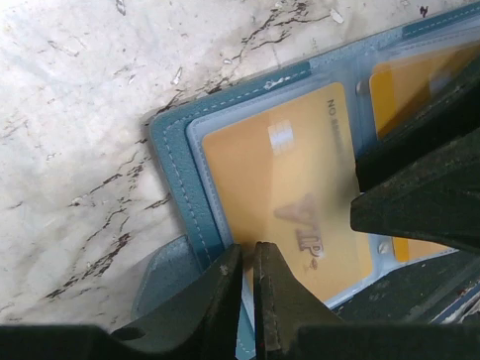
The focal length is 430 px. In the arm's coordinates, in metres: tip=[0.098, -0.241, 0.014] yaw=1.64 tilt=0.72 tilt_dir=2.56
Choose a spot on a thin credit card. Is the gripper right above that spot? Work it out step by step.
Thin credit card: at (281, 160)
Going straight down, the gripper lands at: (237, 241)
Offset right in the image ≈ 0.013 m
Offset up in the image ≈ 0.030 m
Image right, in the arm's axes = (cos(yaw), sin(yaw)) = (cos(1.64), sin(1.64)) = (-0.069, 0.998)
Image up, in the arm's axes = (-sin(yaw), cos(yaw)) = (-0.998, -0.069)
Move = offset right × image right + offset up × image up = 0.013 × (-0.069, 0.998) + 0.030 × (-0.998, -0.069) = (-0.031, 0.011) m
Target = tip + move = (0.098, -0.241) + (-0.031, 0.011) = (0.067, -0.230) m
Length of the move = √((-0.031)² + 0.011²) = 0.033 m
Lined up (within 0.02 m)? 0.033 ≥ 0.02, so no
